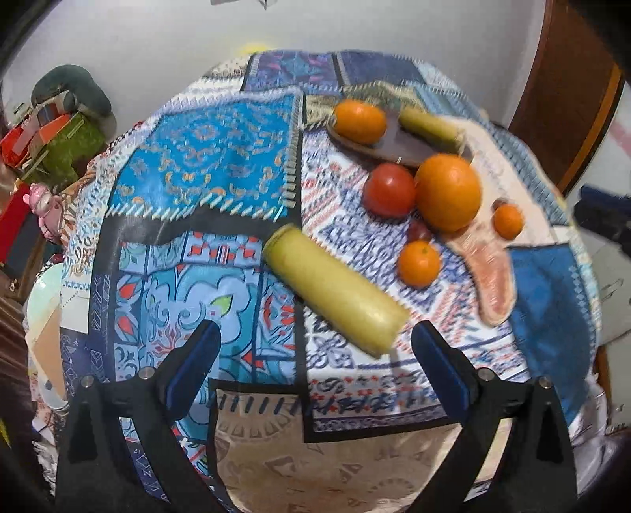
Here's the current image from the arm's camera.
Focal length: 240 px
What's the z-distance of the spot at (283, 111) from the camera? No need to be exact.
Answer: Around 31 centimetres.
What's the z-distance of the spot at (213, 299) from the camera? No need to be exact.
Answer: Around 16 centimetres.
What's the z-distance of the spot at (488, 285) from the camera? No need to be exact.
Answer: Around 16 centimetres.
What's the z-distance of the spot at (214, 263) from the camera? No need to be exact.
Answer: Around 17 centimetres.
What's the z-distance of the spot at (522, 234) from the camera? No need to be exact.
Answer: Around 21 centimetres.
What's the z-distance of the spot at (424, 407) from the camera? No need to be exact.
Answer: Around 12 centimetres.
